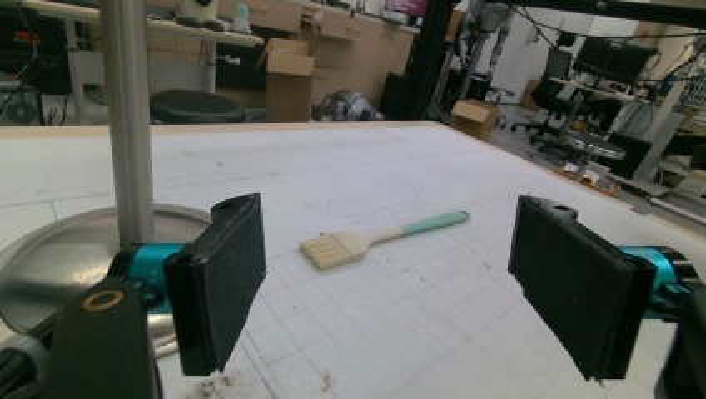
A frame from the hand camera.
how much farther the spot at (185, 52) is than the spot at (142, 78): 1.758 m
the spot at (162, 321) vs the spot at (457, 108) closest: The spot at (162, 321)
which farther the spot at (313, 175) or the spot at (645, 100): The spot at (645, 100)
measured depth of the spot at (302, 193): 0.366 m
